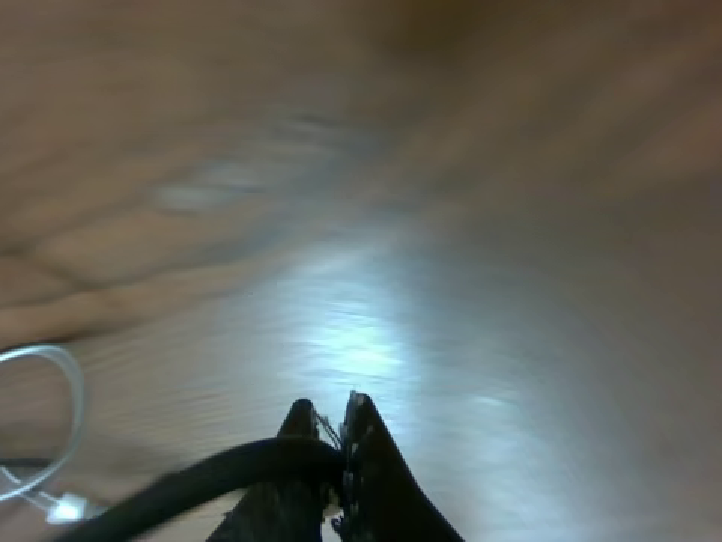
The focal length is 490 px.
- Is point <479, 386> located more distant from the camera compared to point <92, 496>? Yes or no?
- no
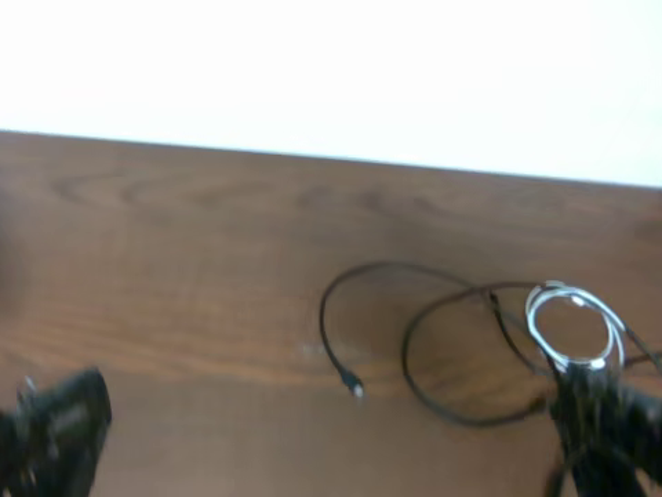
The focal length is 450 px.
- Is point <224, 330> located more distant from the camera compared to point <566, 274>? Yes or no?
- no
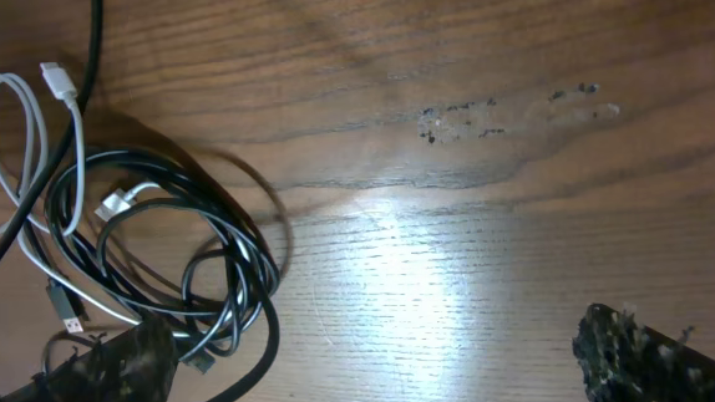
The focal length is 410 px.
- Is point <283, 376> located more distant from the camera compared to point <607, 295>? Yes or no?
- yes
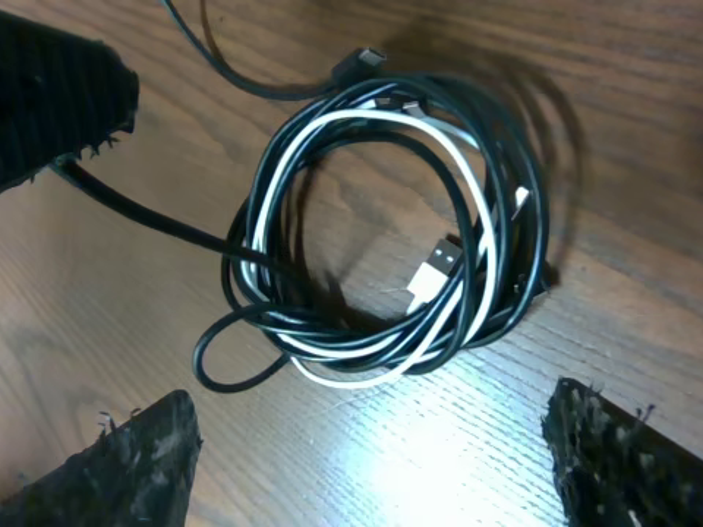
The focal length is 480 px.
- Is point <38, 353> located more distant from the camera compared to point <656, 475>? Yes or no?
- yes
